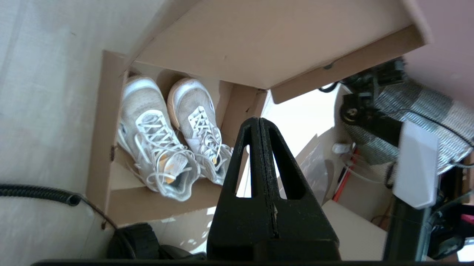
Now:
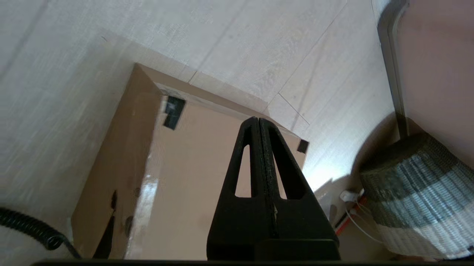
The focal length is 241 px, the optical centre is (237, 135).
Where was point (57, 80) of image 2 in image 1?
[45, 74]
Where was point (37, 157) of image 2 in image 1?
[44, 141]
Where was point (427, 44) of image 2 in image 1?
out of view
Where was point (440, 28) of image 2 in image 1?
out of view
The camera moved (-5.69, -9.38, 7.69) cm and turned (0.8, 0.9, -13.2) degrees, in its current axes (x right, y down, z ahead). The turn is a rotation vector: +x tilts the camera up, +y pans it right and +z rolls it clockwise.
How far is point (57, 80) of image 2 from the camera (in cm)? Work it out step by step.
Match in image 1: (45, 74)
Lens distortion: small
Without the rotation = (45, 74) rotated by (-0.8, -0.9, 13.2) degrees = (59, 34)
Parallax in y = 34 - 80 = -46 px
Pixels from centre = 34 - 135 = -101 px
Depth = (focal length * move down - pixels from centre * move ahead) / parallax = (241 * (-9.38) - (-101) * 7.69) / (-46) = (-2260.58 - (-776.69)) / (-46) = -1483.89 / (-46) = 32.3 cm
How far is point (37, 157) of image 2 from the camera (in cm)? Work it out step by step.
Match in image 1: (44, 141)
Lens distortion: small
Without the rotation = (44, 141) rotated by (-0.8, -0.9, 13.2) degrees = (41, 99)
Parallax in y = 99 - 157 = -58 px
Pixels from centre = 99 - 135 = -36 px
Depth = (focal length * move down - pixels from centre * move ahead) / parallax = (241 * (-9.38) - (-36) * 7.69) / (-58) = (-2260.58 - (-276.84)) / (-58) = -1983.74 / (-58) = 34.2 cm
